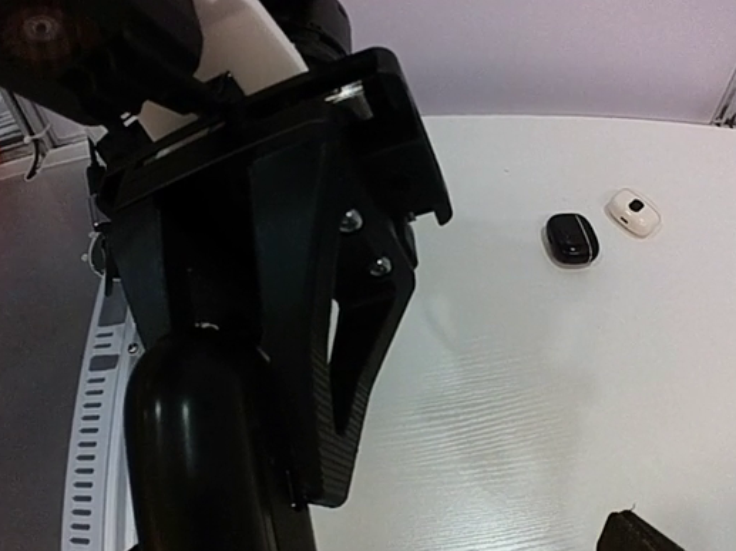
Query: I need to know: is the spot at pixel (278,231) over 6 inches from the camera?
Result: Nope
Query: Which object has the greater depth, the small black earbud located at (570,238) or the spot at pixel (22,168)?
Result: The spot at pixel (22,168) lies farther out.
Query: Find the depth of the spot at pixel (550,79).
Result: 23.1 inches from the camera.
